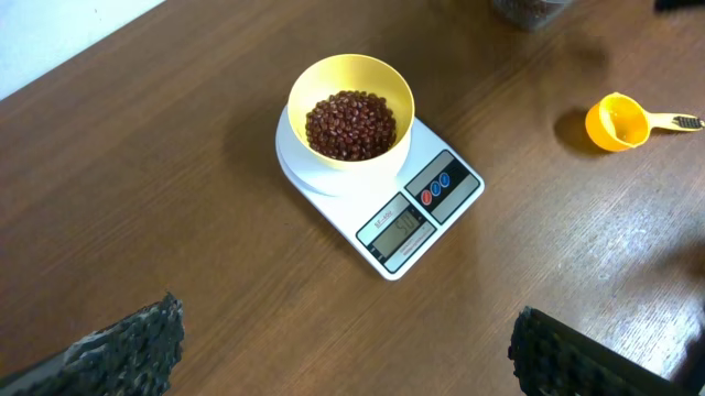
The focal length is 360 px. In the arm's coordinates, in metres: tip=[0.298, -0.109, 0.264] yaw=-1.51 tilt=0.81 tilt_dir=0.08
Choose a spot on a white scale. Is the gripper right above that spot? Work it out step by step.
White scale: at (392, 212)
Spot straight below the gripper: (355, 329)
Offset right in the image ~ 0.037 m
Offset up in the image ~ 0.114 m
Image right, in the arm's axes = (cos(yaw), sin(yaw)) = (cos(-1.51), sin(-1.51)) = (0.061, -0.998)
Image up, in the arm's axes = (-sin(yaw), cos(yaw)) = (0.998, 0.061)
Move = offset right * image right + offset up * image up = 0.037 * (0.061, -0.998) + 0.114 * (0.998, 0.061) = (0.116, -0.030) m
New position = tip + move = (0.298, -0.109) + (0.116, -0.030) = (0.414, -0.139) m
Length of the move = sqrt(0.116**2 + (-0.030)**2) = 0.120 m
Lined up (within 0.02 m)? 0.120 >= 0.02, so no
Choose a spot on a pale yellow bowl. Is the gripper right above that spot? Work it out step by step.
Pale yellow bowl: at (348, 72)
Spot straight below the gripper: (355, 329)
Offset right in the image ~ -0.010 m
Offset up in the image ~ 0.251 m
Image right, in the arm's axes = (cos(yaw), sin(yaw)) = (cos(-1.51), sin(-1.51)) = (0.061, -0.998)
Image up, in the arm's axes = (-sin(yaw), cos(yaw)) = (0.998, 0.061)
Move = offset right * image right + offset up * image up = -0.010 * (0.061, -0.998) + 0.251 * (0.998, 0.061) = (0.250, 0.025) m
New position = tip + move = (0.298, -0.109) + (0.250, 0.025) = (0.548, -0.084) m
Length of the move = sqrt(0.250**2 + 0.025**2) = 0.251 m
Lined up (within 0.02 m)? 0.251 >= 0.02, so no
